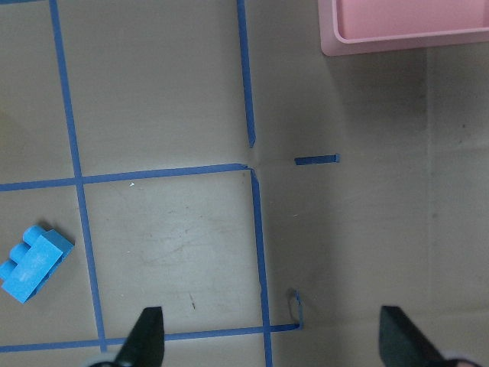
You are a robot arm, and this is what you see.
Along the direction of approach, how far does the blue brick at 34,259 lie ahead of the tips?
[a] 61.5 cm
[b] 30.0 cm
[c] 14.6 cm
[b]
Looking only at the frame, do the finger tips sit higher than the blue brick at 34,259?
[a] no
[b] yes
[a]
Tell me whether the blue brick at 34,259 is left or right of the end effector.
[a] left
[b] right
[a]
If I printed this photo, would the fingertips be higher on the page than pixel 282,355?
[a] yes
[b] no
[a]
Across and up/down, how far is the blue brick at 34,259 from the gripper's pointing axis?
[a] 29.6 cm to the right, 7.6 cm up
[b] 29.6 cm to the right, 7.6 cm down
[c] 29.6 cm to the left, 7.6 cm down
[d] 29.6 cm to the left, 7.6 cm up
[c]
